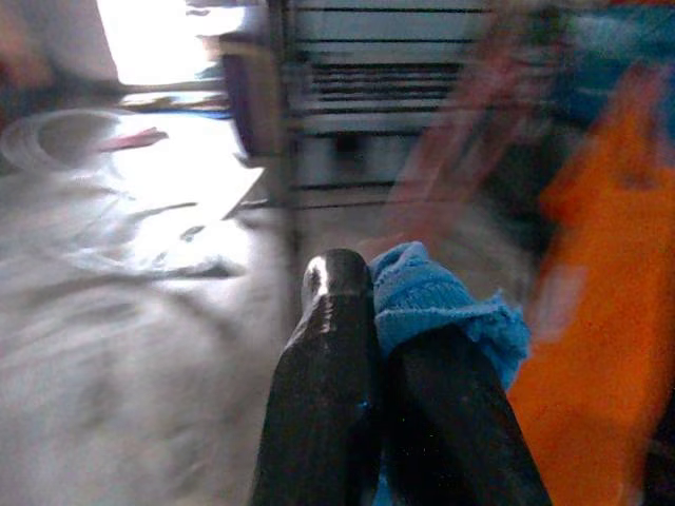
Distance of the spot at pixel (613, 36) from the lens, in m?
0.93 m
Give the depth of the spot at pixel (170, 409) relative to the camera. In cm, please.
87 cm
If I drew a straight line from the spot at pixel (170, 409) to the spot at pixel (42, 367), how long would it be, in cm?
32 cm
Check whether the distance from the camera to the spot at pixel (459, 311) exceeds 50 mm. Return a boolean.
True
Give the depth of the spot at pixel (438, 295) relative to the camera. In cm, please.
7 cm
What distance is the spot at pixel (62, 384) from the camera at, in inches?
35 in
